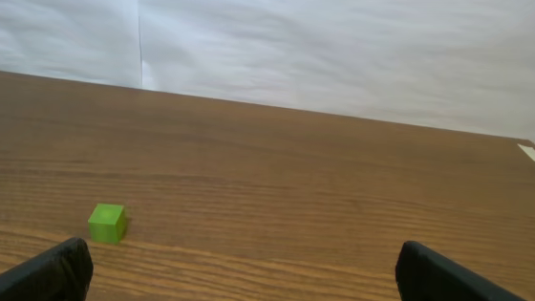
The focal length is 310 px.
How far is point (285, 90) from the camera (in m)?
0.621
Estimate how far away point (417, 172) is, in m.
0.479
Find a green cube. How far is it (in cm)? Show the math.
Pixel: (106, 220)
Edge pixels: (88, 221), (126, 225)
Apparent size = √((126 - 88)² + (225 - 221)²) = 38 px
Real size ≈ 3.5 cm
Distance = focal length × real size / apparent size = 310 × 3.5 / 38 = 28.6 cm
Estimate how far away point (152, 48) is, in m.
0.595
